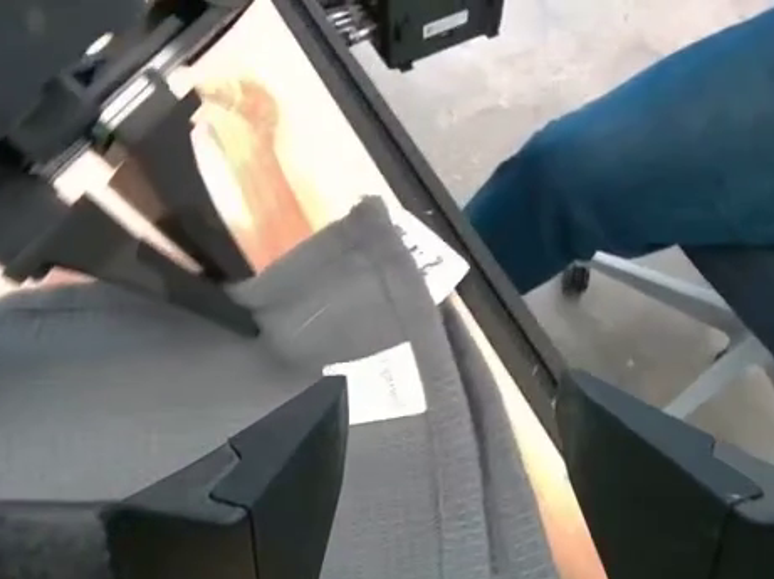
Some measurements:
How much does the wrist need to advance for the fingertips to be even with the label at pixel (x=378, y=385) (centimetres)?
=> 7.6
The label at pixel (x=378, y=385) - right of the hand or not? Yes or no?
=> No
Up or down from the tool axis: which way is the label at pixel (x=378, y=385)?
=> down
